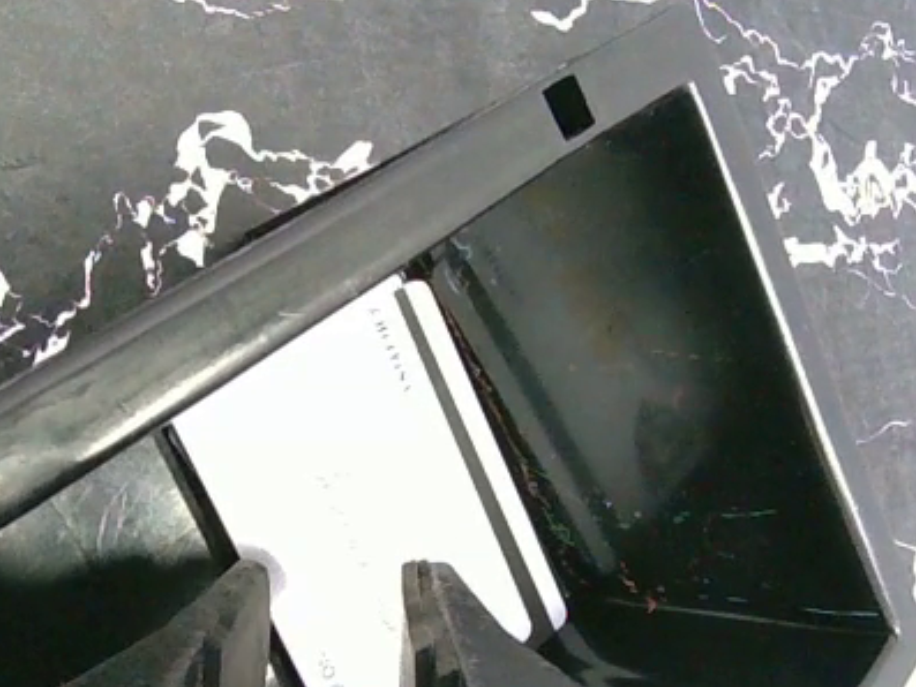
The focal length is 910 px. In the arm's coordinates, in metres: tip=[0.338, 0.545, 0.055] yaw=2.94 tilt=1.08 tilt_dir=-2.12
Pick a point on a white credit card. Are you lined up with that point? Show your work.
White credit card: at (347, 462)
Going straight down, the gripper lands at: (266, 571)
Gap right in the picture ≈ 0.017 m
Gap up in the picture ≈ 0.022 m
Picture right, in the arm's axes = (cos(yaw), sin(yaw)) = (cos(2.94), sin(2.94)) = (-0.980, 0.200)
Picture up, in the arm's axes = (-sin(yaw), cos(yaw)) = (-0.200, -0.980)
Move = gap right × picture right + gap up × picture up = 0.017 × (-0.980, 0.200) + 0.022 × (-0.200, -0.980) = (-0.021, -0.018) m
Goal = tip + move = (0.338, 0.545) + (-0.021, -0.018) = (0.317, 0.527) m
Distance to move = √((-0.021)² + (-0.018)²) = 0.028 m
Lined up (within 0.02 m)? 0.028 ≥ 0.02, so no
